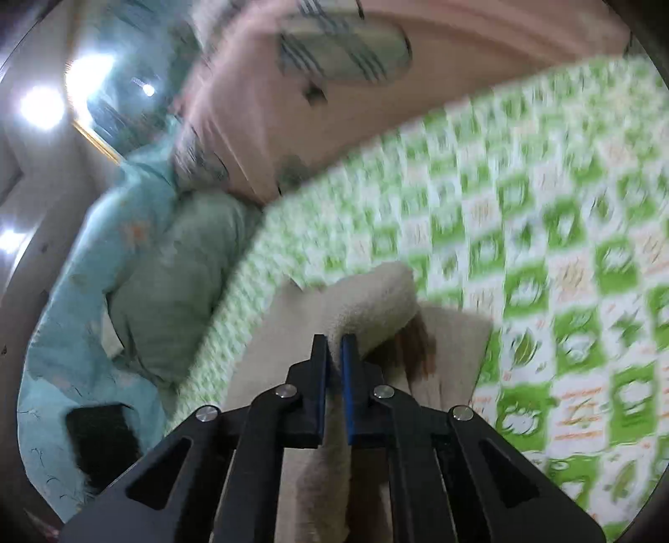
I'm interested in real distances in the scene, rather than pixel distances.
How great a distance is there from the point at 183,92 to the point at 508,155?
0.950m

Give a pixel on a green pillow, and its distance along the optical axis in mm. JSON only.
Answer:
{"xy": [138, 259], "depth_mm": 585}

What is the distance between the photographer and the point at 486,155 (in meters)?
0.233

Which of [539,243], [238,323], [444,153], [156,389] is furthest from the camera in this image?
[156,389]

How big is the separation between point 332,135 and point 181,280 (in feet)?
1.556

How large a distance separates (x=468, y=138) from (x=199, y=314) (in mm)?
650

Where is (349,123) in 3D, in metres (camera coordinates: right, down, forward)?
(0.030, -0.254, 0.375)

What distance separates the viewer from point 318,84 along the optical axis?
325mm

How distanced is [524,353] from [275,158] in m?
0.524

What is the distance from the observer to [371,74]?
0.952 ft

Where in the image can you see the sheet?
(564,250)

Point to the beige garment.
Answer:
(376,300)

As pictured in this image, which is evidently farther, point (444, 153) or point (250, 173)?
point (250, 173)

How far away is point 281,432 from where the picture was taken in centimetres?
6.4

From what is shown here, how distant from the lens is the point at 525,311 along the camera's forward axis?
0.486 feet

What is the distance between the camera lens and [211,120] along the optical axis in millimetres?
452

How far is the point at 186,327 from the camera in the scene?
21.65 inches

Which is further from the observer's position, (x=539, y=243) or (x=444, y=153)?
(x=444, y=153)

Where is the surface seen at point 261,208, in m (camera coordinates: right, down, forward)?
(-0.189, -0.181, 0.664)

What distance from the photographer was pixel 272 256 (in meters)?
0.499
